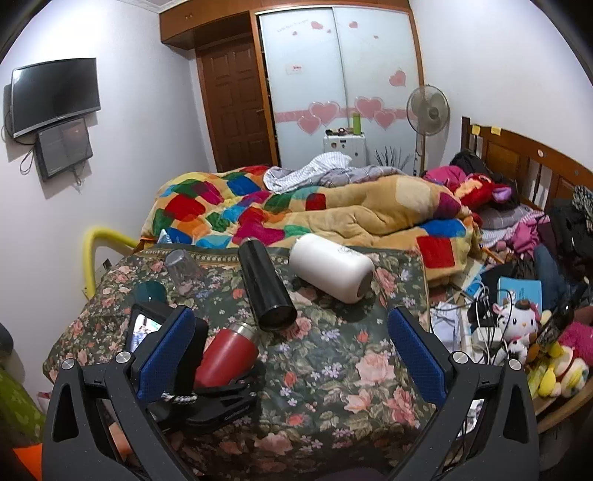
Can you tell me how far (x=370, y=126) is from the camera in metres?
1.83

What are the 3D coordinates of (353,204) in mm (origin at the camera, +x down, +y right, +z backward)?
(-139, 219, -751)

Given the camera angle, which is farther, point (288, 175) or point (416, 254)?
point (288, 175)

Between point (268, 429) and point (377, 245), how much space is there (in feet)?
1.77

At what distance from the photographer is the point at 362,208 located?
70.1 centimetres

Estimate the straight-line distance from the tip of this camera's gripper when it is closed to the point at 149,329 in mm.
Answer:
127

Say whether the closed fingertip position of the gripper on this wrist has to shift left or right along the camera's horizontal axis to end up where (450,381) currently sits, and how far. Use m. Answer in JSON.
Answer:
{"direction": "right", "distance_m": 0.059}

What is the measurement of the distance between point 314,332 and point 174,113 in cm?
254.8

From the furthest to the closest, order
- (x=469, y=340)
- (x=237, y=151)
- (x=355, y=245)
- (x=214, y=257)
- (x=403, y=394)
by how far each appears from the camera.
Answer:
(x=237, y=151) > (x=214, y=257) > (x=355, y=245) > (x=469, y=340) > (x=403, y=394)

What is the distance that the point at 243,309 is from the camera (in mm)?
387

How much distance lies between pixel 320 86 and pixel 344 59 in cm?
37.2

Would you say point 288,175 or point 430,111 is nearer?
point 288,175

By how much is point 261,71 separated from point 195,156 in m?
1.28

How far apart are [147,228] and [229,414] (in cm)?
95.8

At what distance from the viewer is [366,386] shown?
0.25 m

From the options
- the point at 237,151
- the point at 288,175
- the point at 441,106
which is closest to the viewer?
the point at 288,175

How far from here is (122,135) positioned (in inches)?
49.74

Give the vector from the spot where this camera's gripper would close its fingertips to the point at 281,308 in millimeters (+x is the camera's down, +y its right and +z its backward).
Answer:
(54, -12, -193)

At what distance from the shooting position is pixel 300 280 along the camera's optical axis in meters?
0.43

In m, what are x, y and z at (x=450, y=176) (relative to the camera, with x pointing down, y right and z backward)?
(-0.387, 0.918, -1.021)

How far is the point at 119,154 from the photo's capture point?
126.3 cm

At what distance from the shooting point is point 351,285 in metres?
0.32

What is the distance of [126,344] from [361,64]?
2.33 metres

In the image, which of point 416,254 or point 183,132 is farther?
point 183,132

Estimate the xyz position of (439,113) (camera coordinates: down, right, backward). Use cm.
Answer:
(-99.3, 113.2, -123.5)

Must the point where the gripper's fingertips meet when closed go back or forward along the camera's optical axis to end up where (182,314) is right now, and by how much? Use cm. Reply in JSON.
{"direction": "back", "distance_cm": 3.0}

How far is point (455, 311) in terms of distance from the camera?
451mm
